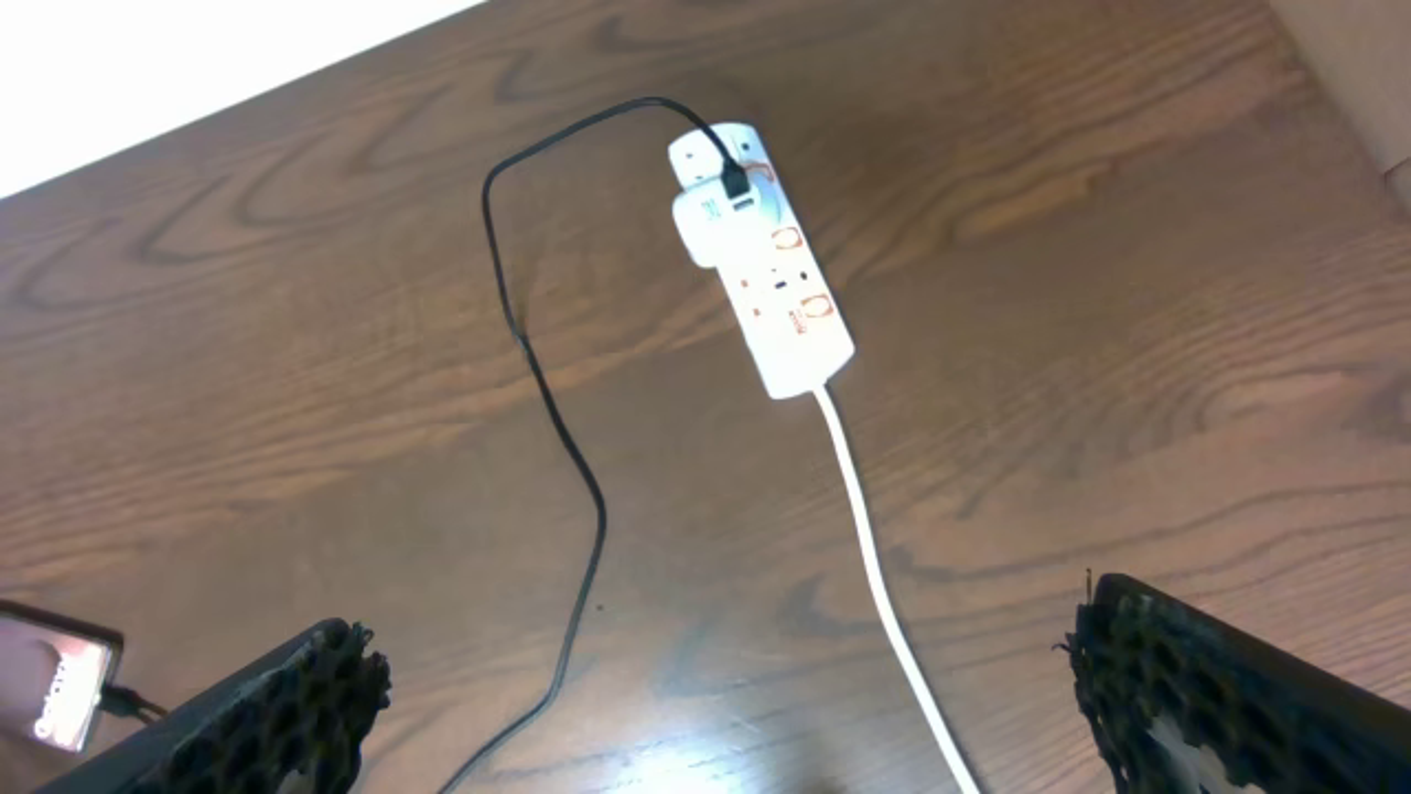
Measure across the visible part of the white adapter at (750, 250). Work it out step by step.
True size ≈ 20.9 cm
Opposite edges: (694, 130), (814, 388)
Size in the image = √((814 - 694)² + (388 - 130)²) = 285 px
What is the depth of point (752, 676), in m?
0.465
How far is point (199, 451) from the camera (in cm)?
54.7
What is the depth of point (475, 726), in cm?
48.0
